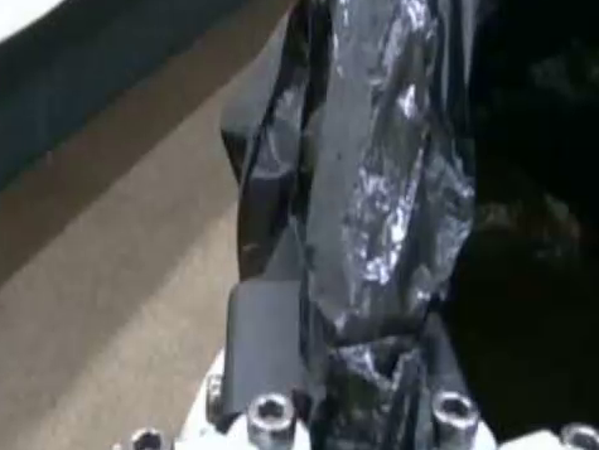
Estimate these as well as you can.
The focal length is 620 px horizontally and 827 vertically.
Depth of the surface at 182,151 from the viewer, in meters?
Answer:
0.841 meters or so.
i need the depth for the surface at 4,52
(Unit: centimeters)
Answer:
Maybe 43.7 centimeters.
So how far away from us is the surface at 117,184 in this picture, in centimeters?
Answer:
It's roughly 78.0 centimeters from the lens.
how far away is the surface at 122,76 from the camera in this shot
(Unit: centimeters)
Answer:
It's 56.8 centimeters away.
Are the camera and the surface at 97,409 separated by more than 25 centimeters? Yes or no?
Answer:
yes
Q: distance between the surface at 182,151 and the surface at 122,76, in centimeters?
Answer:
Roughly 27.4 centimeters in a straight line.
